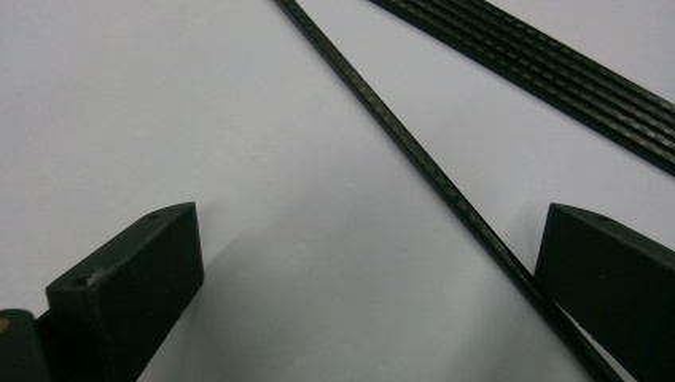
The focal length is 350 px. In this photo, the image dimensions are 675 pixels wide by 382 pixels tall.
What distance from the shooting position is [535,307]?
0.096m

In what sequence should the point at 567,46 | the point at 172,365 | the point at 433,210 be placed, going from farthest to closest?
the point at 567,46 > the point at 433,210 > the point at 172,365

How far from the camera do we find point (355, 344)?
9.4 cm

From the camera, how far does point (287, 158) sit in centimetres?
11.6

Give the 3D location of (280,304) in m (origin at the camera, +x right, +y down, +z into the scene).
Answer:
(-0.016, 0.032, 0.098)

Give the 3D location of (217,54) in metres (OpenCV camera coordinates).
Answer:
(-0.047, -0.054, 0.135)

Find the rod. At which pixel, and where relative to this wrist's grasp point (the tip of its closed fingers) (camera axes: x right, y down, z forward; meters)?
(414,147), offset (0.016, -0.022, 0.003)

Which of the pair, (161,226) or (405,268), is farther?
(405,268)

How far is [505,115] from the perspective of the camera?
0.404ft

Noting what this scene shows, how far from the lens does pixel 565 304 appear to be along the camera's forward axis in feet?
0.258

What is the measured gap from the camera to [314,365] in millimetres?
93

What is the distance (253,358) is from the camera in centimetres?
9.3

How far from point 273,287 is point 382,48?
0.099 meters

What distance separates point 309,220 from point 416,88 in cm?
6.4

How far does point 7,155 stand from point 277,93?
95 millimetres

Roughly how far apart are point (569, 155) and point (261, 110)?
10.7cm

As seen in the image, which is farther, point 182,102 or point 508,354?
point 182,102

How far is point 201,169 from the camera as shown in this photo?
0.115m
